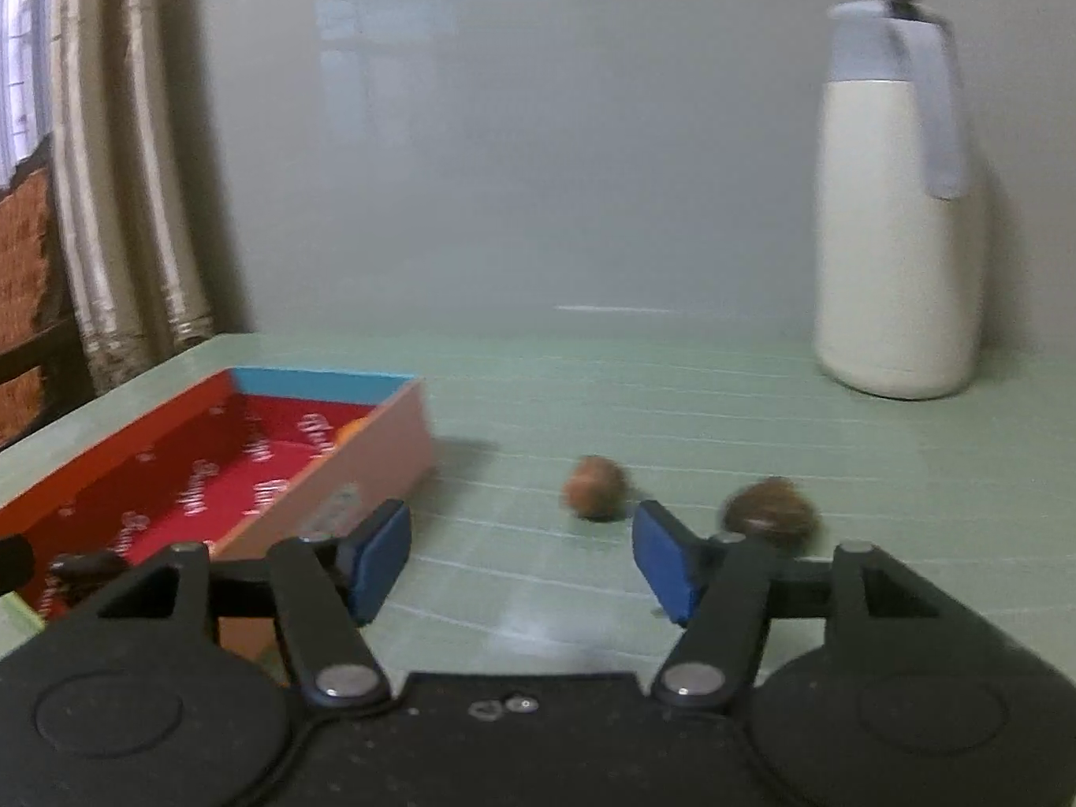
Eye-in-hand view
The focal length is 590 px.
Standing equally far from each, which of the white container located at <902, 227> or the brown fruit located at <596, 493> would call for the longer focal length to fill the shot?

the brown fruit

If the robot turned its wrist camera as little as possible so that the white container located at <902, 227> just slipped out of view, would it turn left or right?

left

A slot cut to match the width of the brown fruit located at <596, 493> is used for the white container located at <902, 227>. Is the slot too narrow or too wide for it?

too narrow

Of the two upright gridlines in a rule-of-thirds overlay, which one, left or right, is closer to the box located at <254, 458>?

left

